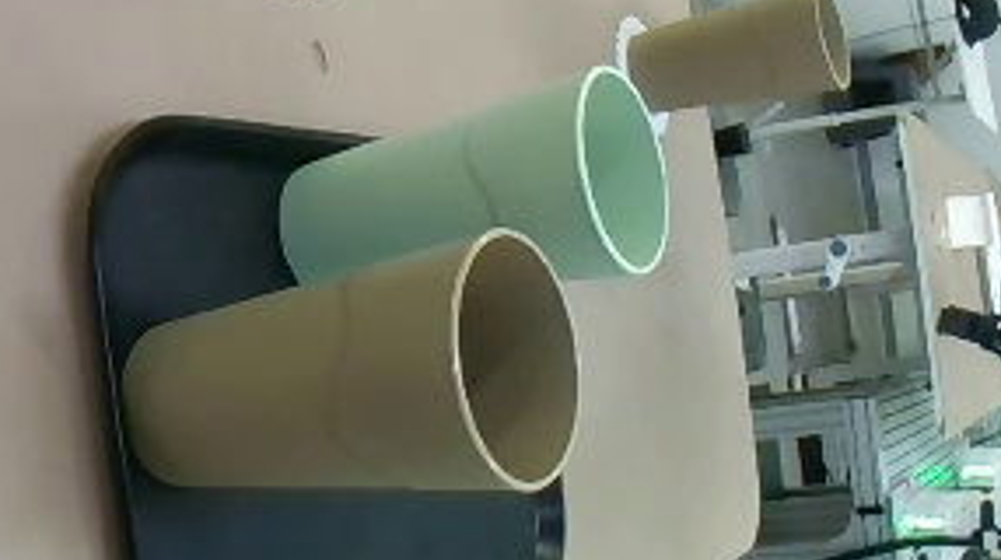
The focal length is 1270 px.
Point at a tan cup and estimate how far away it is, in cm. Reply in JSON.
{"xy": [418, 369], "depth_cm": 38.7}
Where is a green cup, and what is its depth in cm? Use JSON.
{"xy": [558, 166], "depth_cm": 47.7}
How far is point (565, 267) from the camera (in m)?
0.503
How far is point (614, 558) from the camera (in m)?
0.833
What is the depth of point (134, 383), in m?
0.472
